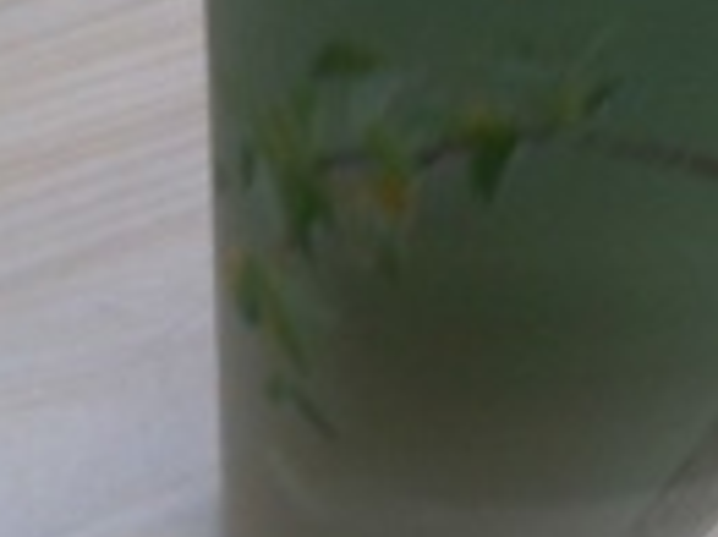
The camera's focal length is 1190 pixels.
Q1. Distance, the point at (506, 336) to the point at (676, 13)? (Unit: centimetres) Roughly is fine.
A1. In the real scene, the point at (506, 336) and the point at (676, 13) are separated by 4 centimeters, point to point.

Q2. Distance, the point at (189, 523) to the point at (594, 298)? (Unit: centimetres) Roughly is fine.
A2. In the real scene, the point at (189, 523) and the point at (594, 298) are separated by 15 centimeters, point to point.

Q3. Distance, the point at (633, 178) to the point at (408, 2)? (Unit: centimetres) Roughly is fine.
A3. In the real scene, the point at (633, 178) and the point at (408, 2) are separated by 2 centimeters, point to point.

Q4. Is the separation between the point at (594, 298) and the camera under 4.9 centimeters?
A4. No

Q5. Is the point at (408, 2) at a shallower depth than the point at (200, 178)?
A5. Yes

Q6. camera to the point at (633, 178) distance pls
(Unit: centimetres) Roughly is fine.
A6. In camera coordinates, the point at (633, 178) has a depth of 8 centimeters.

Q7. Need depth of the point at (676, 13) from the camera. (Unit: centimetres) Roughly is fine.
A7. Seen from the camera, the point at (676, 13) lies at a depth of 7 centimeters.

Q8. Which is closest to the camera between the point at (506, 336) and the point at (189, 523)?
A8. Comparing how far the point at (506, 336) and the point at (189, 523) are from the camera, the nearer is the point at (506, 336).

